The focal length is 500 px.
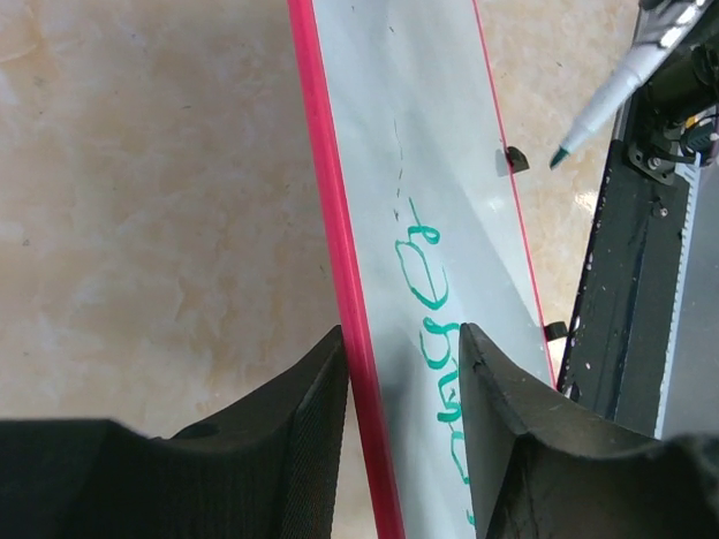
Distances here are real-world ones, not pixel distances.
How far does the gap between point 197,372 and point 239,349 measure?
0.094 ft

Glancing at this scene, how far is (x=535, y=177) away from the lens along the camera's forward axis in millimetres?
452

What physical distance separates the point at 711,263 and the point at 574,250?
0.198m

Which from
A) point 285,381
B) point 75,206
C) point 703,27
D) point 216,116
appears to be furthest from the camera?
point 216,116

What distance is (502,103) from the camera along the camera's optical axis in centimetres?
45.4

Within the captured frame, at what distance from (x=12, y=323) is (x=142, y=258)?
75 millimetres

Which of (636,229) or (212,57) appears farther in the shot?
(636,229)

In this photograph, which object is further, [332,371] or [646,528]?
[332,371]

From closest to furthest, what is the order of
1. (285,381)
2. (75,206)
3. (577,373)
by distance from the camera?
(285,381) < (75,206) < (577,373)

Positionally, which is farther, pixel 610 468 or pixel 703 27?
pixel 703 27

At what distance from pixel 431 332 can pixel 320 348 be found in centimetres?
5.7

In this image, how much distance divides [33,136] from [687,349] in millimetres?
580

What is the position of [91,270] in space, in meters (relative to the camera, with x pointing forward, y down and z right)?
(0.313, 0.000, -0.160)

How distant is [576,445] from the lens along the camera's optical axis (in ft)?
0.219

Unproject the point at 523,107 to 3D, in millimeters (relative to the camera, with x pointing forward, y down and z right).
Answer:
(462, -154, 157)

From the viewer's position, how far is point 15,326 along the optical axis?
0.968ft

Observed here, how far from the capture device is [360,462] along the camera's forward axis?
350mm

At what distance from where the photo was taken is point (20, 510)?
0.033m

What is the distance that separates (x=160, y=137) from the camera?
34.1 centimetres

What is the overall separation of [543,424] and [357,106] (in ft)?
0.365

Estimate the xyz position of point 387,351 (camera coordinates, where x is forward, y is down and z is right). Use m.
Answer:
(0.139, 0.023, 0.008)

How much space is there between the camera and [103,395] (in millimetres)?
303

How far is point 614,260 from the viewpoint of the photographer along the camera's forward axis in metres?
0.468
